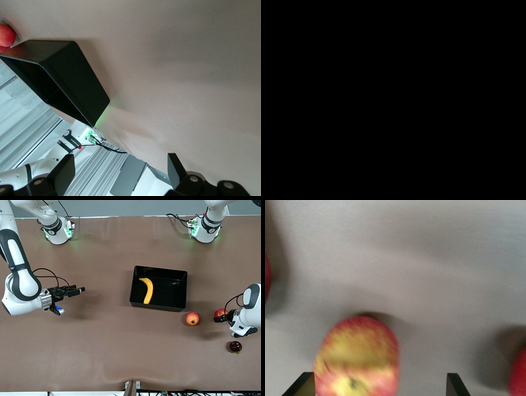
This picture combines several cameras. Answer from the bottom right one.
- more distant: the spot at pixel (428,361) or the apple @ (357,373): the spot at pixel (428,361)
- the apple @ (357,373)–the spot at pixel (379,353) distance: 2.1 centimetres
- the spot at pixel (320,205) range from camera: 17.6 centimetres
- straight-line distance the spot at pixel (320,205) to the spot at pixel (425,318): 13.2 centimetres
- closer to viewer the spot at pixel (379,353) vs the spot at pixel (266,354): the spot at pixel (379,353)
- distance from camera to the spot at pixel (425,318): 21.0 centimetres
